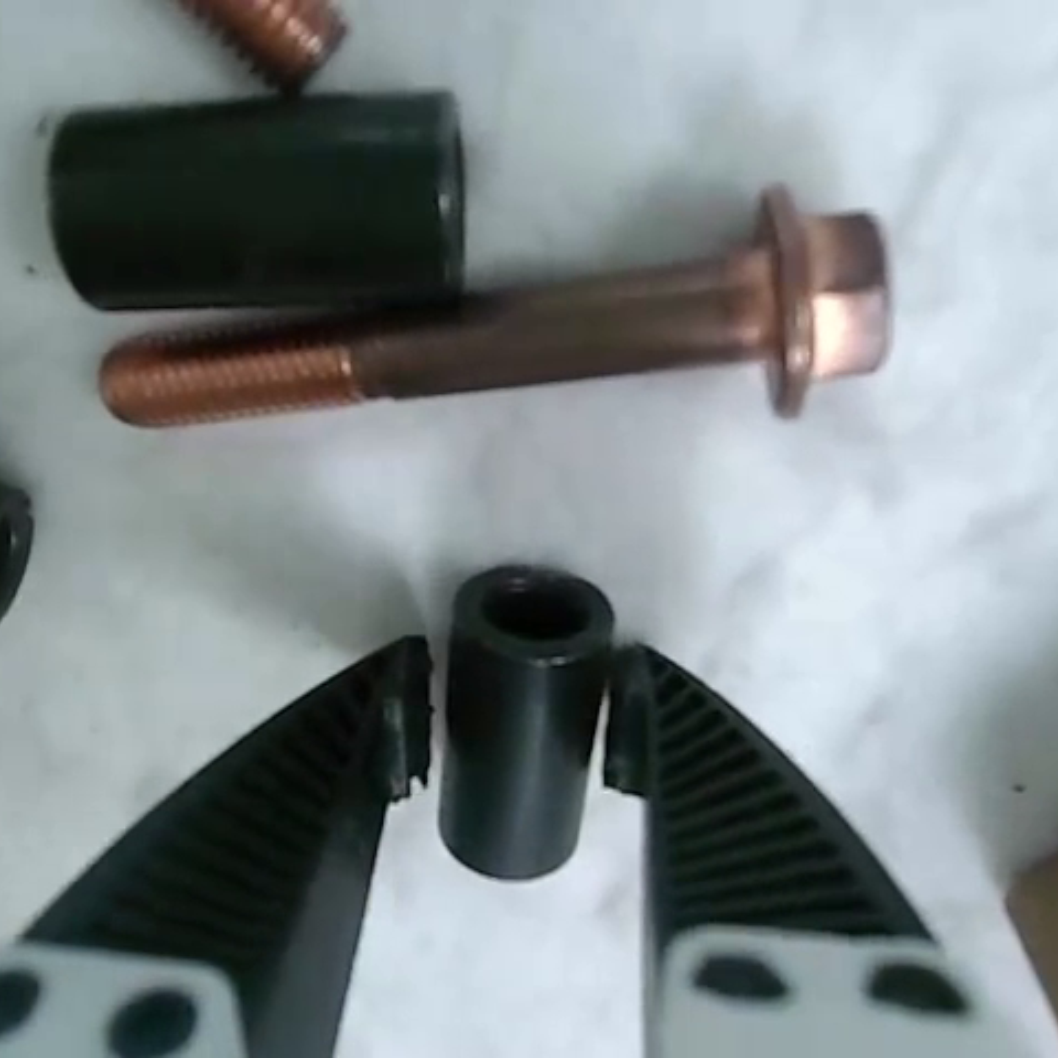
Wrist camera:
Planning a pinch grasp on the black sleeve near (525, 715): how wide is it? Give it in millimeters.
17mm.
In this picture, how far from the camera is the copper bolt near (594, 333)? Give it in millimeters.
85mm.
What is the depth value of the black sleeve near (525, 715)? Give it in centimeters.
10.7cm.
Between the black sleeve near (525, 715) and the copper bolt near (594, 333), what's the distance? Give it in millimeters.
43mm.
